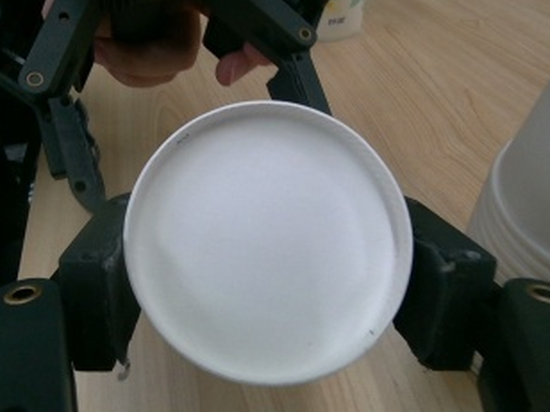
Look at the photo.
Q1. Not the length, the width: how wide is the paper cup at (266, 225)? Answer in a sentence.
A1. I'd put it at 5.6 cm.

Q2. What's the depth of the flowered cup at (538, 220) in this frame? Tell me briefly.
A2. Roughly 10.3 cm from the viewpoint.

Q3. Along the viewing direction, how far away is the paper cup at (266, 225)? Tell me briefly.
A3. Roughly 7.7 cm.

